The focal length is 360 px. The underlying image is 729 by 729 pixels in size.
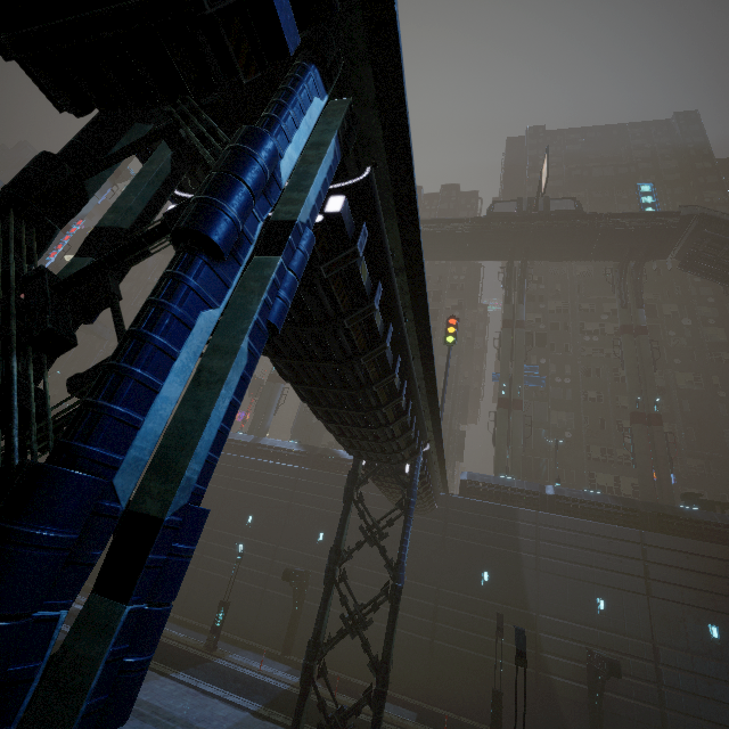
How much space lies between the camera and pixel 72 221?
117 ft

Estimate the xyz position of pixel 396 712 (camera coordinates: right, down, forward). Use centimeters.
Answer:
(169, 1815, 1902)

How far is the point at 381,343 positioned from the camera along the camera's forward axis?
775 cm

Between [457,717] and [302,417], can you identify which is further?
[302,417]

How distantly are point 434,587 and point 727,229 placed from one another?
3769 cm

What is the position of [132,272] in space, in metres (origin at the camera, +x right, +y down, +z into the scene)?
(-42.09, -16.65, 66.19)

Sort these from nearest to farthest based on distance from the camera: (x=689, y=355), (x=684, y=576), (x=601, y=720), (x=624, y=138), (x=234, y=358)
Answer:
(x=234, y=358), (x=601, y=720), (x=684, y=576), (x=689, y=355), (x=624, y=138)

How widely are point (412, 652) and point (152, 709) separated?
49.7 feet

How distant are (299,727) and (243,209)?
631 inches

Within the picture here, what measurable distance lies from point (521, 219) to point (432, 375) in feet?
104

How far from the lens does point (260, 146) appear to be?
3.15 m

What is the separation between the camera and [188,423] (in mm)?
2854

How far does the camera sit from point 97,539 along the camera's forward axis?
2.05 m

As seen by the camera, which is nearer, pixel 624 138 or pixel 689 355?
pixel 689 355

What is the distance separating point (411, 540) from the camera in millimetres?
25688

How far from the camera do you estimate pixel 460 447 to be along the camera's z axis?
4241cm

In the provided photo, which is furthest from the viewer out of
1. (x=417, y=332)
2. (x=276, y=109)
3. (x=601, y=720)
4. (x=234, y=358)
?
(x=601, y=720)

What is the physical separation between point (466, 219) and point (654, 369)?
2235 centimetres

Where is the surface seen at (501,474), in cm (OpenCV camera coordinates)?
(1153, 924, 3062)

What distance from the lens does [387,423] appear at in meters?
11.1

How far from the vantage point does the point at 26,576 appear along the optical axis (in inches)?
66.9

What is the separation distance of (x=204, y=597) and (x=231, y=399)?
31170 mm

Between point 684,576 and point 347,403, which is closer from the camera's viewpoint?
point 347,403
